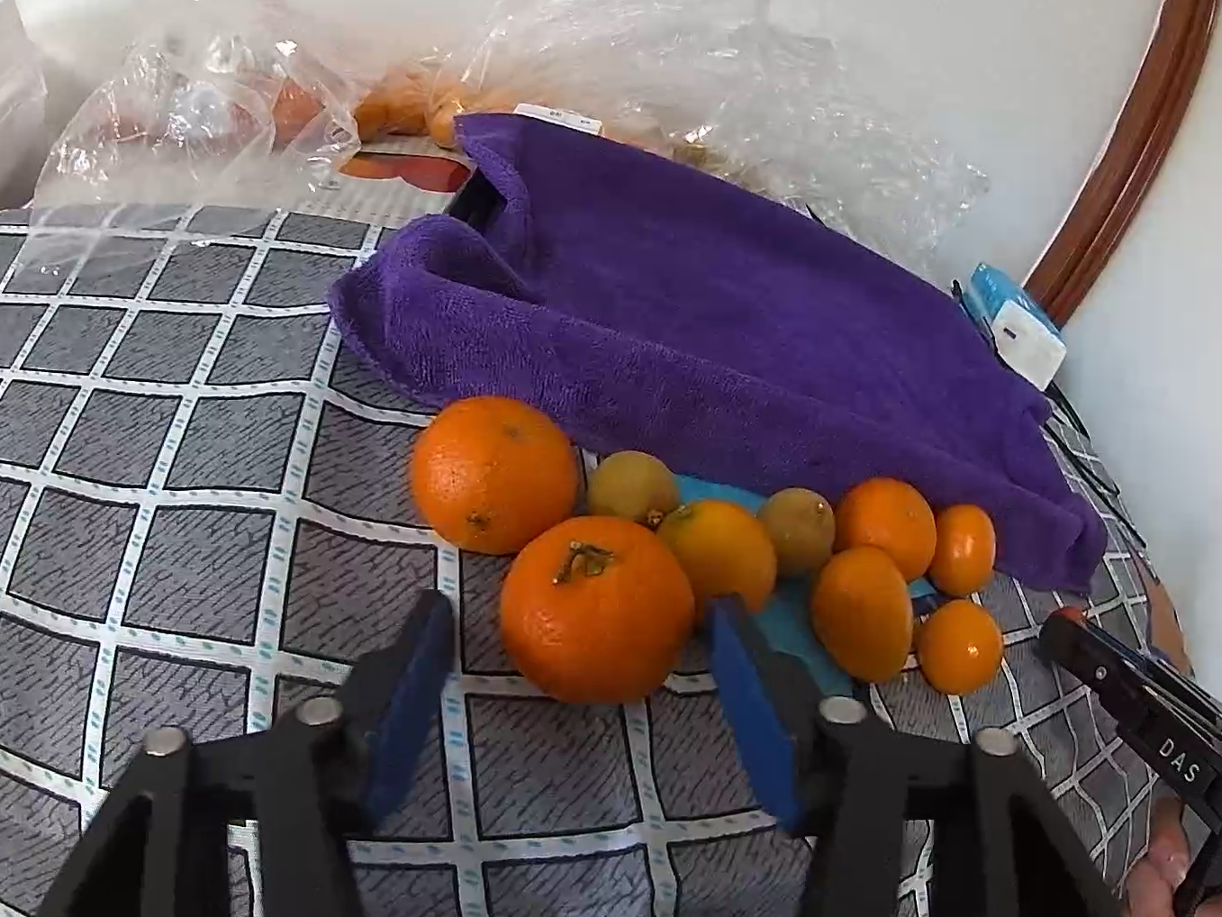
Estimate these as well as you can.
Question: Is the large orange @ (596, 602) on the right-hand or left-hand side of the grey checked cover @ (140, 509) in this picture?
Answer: right

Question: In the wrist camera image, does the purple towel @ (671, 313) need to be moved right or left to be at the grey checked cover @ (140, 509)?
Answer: left

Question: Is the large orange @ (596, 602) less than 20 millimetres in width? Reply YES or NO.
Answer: NO

